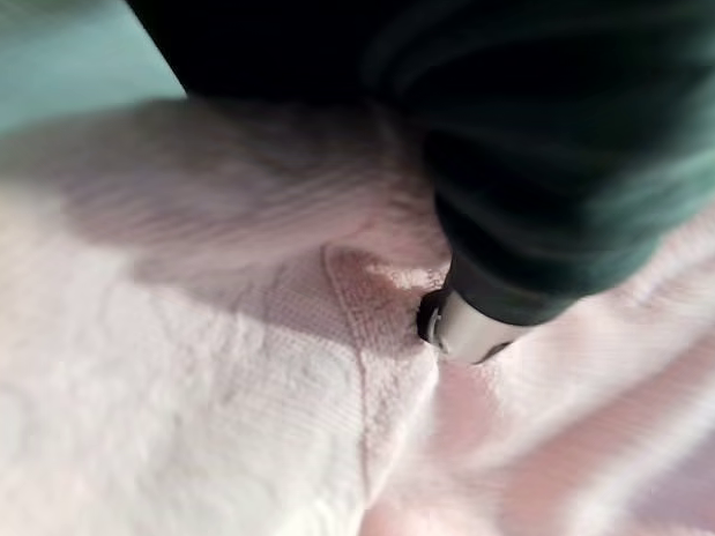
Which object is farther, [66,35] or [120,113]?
[66,35]

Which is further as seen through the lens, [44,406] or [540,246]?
[44,406]

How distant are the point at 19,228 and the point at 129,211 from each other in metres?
0.04

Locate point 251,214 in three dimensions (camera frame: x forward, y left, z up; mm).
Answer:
(108, 31, 16)

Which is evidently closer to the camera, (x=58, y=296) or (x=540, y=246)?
(x=540, y=246)

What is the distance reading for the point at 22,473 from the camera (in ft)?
0.35

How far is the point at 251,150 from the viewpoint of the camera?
105mm

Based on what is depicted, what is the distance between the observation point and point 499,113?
0.165 ft

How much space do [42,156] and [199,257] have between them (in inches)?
2.24

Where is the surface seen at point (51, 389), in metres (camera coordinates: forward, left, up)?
(0.114, 0.096, -0.038)

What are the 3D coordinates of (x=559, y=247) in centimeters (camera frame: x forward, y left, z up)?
(6.3, -3.5, 0.3)

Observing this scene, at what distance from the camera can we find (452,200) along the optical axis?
70 mm

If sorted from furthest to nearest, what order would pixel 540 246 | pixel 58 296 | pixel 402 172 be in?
pixel 58 296
pixel 402 172
pixel 540 246

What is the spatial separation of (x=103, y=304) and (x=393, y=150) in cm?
10.4

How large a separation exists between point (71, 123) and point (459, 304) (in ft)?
0.42

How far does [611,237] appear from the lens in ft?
0.19

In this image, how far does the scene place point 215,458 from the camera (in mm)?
116

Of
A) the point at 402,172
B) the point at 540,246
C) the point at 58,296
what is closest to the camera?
the point at 540,246

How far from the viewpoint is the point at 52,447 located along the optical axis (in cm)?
11.2

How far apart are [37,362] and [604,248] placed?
154mm

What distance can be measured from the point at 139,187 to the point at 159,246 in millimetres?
18

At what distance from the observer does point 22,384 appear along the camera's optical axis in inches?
4.40

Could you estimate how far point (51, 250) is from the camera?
117 millimetres
